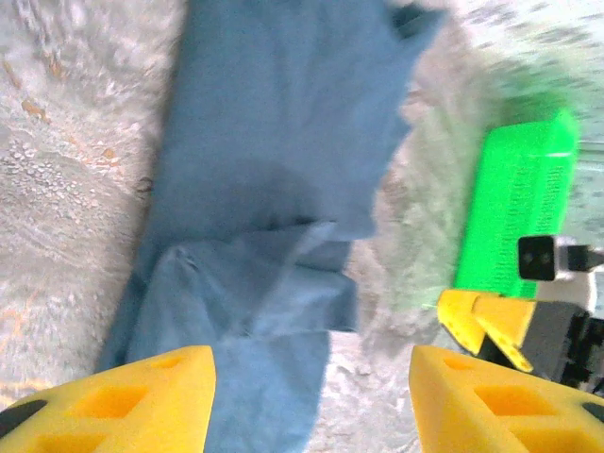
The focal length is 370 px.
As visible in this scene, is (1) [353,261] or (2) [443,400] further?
(1) [353,261]

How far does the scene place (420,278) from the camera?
1.631 feet

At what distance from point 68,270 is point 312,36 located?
0.207m

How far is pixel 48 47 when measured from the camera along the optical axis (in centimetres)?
15.3

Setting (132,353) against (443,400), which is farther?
(132,353)

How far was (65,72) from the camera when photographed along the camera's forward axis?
0.522ft

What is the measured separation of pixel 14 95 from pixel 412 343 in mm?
517

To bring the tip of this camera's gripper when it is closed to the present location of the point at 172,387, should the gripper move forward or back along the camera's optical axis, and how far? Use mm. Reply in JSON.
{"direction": "back", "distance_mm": 24}

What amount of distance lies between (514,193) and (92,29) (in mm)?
524

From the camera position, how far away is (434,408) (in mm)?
77

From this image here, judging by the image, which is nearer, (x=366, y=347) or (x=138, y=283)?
(x=138, y=283)

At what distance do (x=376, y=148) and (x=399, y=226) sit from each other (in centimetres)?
11.4

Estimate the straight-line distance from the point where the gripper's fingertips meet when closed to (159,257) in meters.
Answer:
0.132

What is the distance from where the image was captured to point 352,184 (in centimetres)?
33.1

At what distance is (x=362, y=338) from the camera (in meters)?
0.412

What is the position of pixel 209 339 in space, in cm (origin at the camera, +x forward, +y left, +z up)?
(21.0, 5.5, -6.4)

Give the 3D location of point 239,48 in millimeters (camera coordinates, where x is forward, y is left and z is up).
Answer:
(209, 38, 101)

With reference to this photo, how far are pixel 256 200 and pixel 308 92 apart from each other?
8.5cm

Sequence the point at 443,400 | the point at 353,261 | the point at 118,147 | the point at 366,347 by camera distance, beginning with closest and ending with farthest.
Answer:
1. the point at 443,400
2. the point at 118,147
3. the point at 353,261
4. the point at 366,347

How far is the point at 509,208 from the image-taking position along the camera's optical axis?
0.519 meters

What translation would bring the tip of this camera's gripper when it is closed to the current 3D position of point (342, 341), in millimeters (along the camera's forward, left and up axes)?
(288, -35, -82)

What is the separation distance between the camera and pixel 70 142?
16.6 centimetres

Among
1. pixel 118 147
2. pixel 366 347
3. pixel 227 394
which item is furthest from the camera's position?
pixel 366 347

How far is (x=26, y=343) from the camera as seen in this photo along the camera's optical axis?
0.170 metres

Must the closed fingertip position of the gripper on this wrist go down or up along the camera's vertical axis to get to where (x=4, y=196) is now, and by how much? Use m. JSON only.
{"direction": "up", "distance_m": 0.048}

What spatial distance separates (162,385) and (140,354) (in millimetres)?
141

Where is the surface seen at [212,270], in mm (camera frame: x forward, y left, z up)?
(207, 52, -24)
